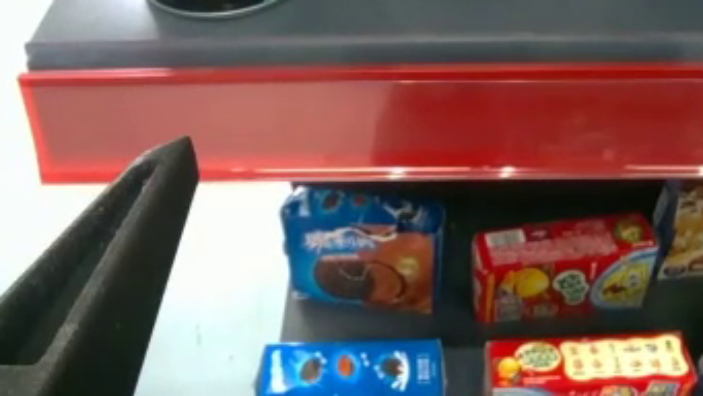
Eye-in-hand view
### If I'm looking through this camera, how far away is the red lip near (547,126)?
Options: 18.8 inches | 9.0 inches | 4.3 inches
9.0 inches

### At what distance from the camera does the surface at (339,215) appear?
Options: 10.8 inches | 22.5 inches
22.5 inches

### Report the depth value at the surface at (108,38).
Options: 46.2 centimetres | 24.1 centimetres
24.1 centimetres

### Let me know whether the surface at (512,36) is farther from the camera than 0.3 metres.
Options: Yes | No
No

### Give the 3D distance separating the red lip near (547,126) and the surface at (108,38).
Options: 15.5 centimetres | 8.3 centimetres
15.5 centimetres

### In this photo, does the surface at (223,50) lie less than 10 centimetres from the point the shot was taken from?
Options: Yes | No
No

